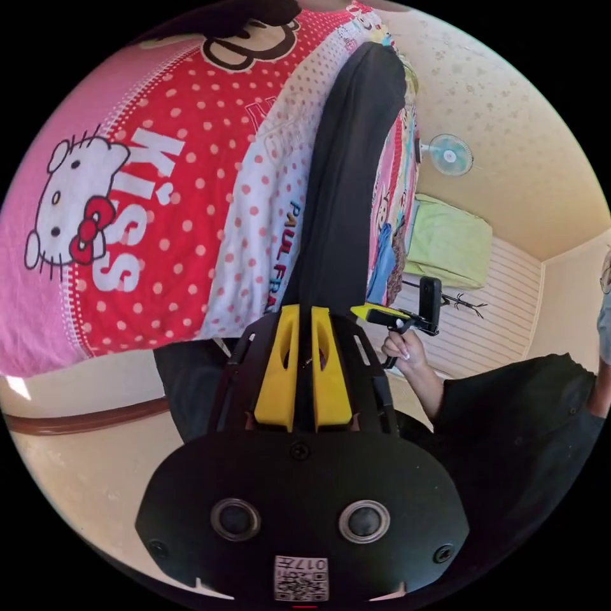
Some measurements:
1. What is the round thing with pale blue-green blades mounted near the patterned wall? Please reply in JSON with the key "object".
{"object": "fan"}
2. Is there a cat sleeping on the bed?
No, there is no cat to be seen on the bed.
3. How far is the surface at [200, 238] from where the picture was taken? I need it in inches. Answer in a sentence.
The range from the camera to the surface at [200, 238] is 3.5 inches.
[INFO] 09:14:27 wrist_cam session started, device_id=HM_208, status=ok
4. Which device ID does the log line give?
The log line gives the device ID as HM_208.
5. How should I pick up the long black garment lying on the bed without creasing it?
Hold it at two spots along one edge, lift it gently and smooth it out before folding.
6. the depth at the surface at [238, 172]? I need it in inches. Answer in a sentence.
The surface at [238, 172] is at a depth of 3.6 inches.
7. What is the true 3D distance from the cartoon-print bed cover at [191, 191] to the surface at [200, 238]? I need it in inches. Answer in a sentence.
The 3D distance between the cartoon-print bed cover at [191, 191] and the surface at [200, 238] comes to 1.1 inches.
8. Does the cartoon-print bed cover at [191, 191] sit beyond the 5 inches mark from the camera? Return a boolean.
false
